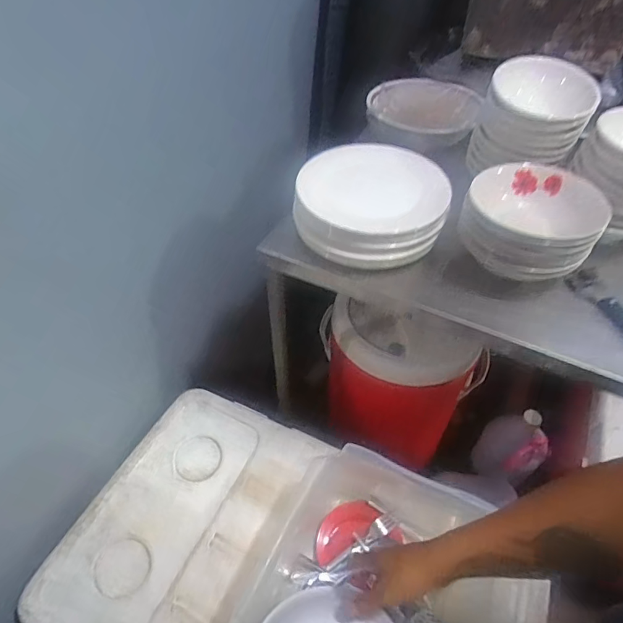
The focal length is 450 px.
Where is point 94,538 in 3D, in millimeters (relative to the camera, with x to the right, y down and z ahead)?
(-348, 364, 717)

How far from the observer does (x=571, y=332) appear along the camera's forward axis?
1.663 ft

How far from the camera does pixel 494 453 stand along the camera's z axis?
1.05 metres

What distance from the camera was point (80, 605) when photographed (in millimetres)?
666

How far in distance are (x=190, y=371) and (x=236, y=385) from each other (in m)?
0.13

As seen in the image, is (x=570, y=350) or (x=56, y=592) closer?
(x=570, y=350)

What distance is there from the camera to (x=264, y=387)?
110.8cm

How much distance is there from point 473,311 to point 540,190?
6.67 inches

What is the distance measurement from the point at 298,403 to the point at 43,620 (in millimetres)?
730

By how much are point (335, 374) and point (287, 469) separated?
0.27 metres

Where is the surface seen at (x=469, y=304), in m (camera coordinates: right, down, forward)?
(0.188, -0.008, 0.532)

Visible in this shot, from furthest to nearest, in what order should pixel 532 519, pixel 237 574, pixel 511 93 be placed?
pixel 237 574
pixel 511 93
pixel 532 519

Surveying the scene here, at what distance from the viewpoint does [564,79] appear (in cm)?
62.0

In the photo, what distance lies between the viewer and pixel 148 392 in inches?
36.44

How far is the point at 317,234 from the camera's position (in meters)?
0.57

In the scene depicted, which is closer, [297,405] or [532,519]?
[532,519]

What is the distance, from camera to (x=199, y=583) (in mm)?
691

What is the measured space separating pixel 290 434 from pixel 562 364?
49.4cm

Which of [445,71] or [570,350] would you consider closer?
[570,350]

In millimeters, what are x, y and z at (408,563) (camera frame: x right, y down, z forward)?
(99, 259, 460)

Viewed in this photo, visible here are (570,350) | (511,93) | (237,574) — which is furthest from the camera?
(237,574)

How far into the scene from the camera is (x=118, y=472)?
0.79 m

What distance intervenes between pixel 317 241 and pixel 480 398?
0.67m
